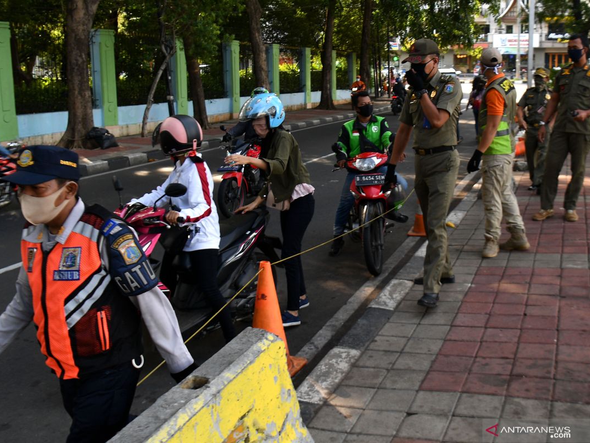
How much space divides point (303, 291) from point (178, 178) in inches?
64.0

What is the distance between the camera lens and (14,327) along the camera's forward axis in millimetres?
2716

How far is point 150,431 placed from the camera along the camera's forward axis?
2.10 m

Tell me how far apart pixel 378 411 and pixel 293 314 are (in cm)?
162

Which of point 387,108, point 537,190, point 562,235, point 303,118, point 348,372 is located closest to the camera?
point 348,372

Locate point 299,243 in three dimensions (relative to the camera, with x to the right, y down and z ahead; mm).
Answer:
(38, 167, 5270)

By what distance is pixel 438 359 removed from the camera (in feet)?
14.3

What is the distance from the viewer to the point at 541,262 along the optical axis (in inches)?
244

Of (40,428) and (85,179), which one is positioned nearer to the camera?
(40,428)

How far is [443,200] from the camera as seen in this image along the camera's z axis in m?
5.26

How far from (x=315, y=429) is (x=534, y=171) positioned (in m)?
6.97

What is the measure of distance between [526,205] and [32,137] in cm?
1220

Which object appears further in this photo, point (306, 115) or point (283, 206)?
point (306, 115)

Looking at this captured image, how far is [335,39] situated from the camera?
3825 centimetres

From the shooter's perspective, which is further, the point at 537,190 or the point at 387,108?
the point at 387,108

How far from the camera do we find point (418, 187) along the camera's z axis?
18.2ft

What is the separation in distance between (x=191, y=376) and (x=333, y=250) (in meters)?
4.85

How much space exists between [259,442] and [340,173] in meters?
10.2

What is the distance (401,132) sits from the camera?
5.69 metres

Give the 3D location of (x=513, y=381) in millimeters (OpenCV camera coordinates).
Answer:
(1249, 913, 3950)

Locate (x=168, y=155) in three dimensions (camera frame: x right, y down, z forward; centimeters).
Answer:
(-80, -42, 436)

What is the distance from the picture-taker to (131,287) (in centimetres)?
252

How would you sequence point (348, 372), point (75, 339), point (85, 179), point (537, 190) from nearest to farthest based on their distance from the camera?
point (75, 339)
point (348, 372)
point (537, 190)
point (85, 179)
